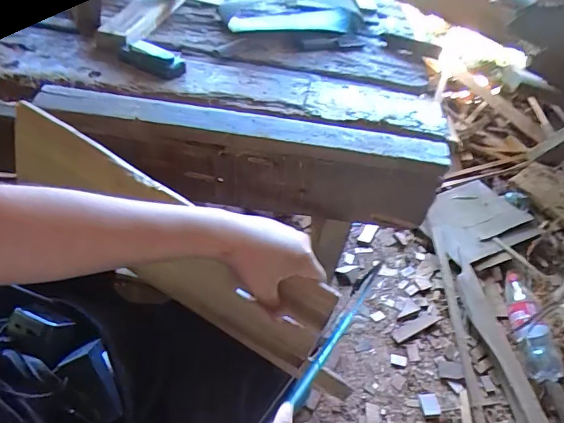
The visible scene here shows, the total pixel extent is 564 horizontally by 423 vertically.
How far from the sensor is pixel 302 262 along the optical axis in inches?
17.83

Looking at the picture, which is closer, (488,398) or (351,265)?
(488,398)

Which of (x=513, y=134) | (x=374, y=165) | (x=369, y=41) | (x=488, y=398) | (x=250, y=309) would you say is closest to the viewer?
(x=250, y=309)

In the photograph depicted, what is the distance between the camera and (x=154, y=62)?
681 millimetres

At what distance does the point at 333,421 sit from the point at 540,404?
0.577 meters

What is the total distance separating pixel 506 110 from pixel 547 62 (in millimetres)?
1041

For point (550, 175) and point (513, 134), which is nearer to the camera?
point (550, 175)

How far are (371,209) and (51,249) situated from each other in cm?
46.2

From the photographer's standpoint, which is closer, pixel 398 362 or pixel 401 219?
pixel 401 219

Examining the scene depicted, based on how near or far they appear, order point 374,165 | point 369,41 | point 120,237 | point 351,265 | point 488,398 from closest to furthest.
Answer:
point 120,237 → point 374,165 → point 369,41 → point 488,398 → point 351,265

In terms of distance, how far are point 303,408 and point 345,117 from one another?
744mm

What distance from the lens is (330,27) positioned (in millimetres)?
870

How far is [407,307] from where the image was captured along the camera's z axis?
4.241 ft

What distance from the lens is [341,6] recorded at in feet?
2.811

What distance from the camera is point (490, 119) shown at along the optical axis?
2139 mm

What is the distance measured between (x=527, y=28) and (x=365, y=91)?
0.656 m

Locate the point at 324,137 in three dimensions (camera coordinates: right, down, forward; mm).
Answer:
(62, -108, 620)

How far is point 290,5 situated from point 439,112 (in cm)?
42.8

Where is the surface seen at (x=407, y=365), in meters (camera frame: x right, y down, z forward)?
(0.340, 0.418, 1.153)

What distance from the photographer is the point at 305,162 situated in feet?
2.050

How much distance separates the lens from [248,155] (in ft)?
2.037

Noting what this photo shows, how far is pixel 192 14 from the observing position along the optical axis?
0.825m

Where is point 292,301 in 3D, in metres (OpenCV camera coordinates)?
(0.012, 0.102, 0.484)
